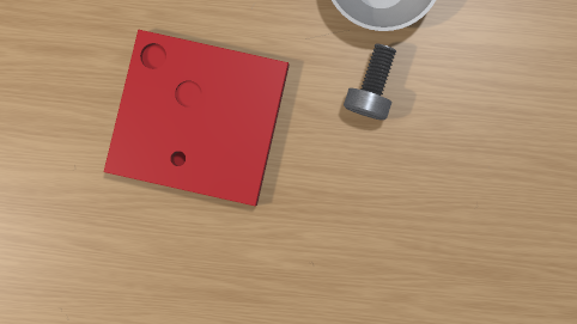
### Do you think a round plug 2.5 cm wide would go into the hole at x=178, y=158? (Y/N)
N

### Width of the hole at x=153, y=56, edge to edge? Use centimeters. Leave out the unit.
2.2

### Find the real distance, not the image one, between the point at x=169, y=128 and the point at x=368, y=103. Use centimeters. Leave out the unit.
16.8

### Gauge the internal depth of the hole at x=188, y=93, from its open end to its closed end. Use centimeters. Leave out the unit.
0.3

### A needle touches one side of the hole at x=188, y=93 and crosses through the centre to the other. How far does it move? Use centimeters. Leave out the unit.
2.2

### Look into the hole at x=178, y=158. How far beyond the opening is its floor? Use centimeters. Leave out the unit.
1.4

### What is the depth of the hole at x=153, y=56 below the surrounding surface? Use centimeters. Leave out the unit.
0.7

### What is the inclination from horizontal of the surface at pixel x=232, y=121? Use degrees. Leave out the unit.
0

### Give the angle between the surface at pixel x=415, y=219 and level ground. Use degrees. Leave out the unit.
0

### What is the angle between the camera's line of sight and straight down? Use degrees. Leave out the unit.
3

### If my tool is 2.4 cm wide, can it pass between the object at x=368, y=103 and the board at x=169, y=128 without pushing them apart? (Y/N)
Y

